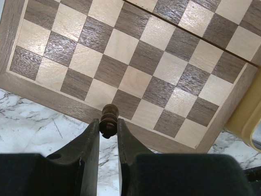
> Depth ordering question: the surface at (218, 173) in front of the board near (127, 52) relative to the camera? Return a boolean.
True
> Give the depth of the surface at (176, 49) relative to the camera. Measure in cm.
20.1cm.
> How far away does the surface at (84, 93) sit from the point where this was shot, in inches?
8.1in.
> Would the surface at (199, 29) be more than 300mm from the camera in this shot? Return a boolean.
False
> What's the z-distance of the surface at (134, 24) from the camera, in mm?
191mm.
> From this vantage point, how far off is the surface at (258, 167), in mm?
282mm.
